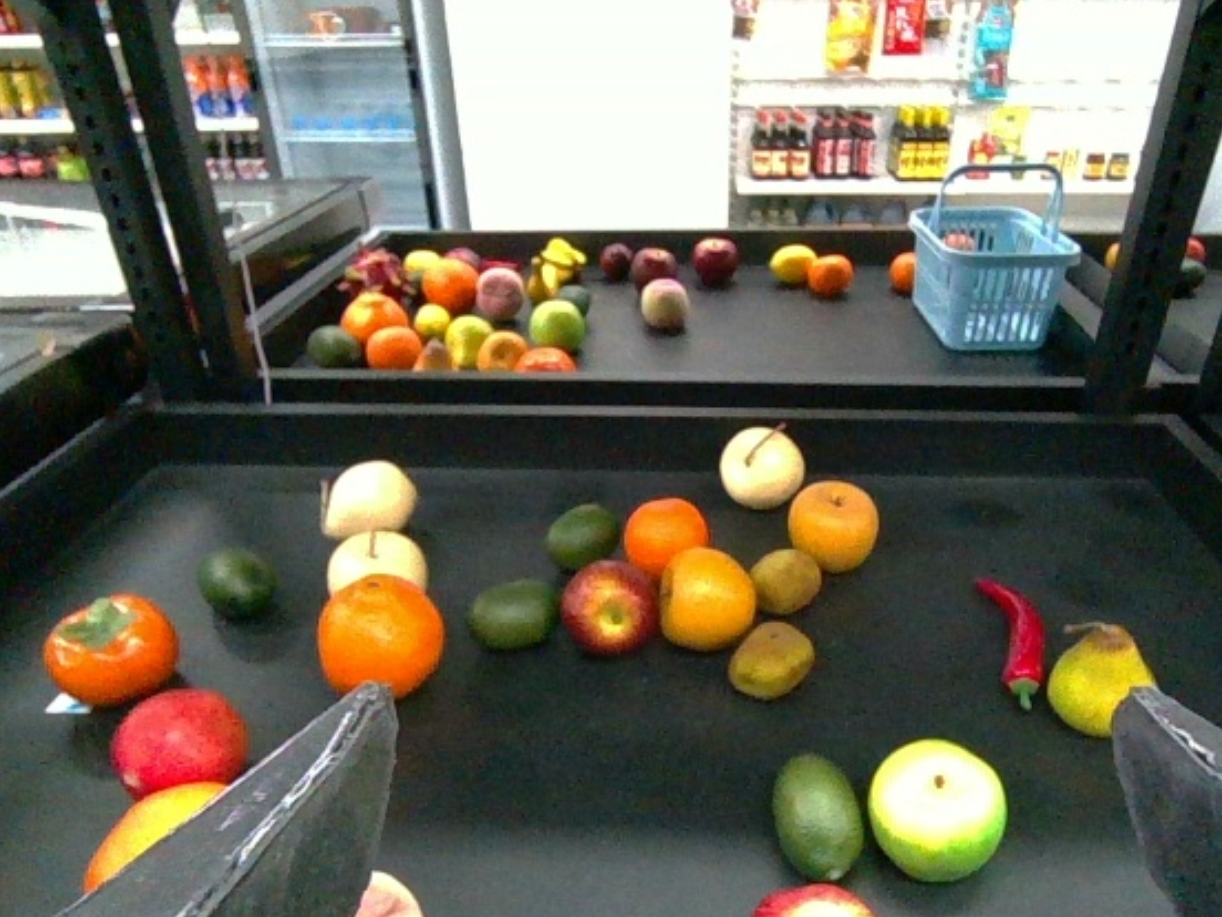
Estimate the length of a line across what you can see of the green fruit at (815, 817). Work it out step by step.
True size: about 5.4 cm
Edges: (776, 828), (857, 807)
Apparent size = sqrt((857 - 776)^2 + (828 - 807)^2) = 84 px
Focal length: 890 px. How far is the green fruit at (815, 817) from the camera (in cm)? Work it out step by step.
Distance = focal length * true size / apparent size = 890 * 5.4 / 84 = 57.2 cm
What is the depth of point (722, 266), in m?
1.78
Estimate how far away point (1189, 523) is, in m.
0.93
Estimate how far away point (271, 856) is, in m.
0.07
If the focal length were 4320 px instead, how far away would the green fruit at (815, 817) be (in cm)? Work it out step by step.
Distance = focal length * true size / apparent size = 4320 * 5.4 / 84 = 277.7 cm
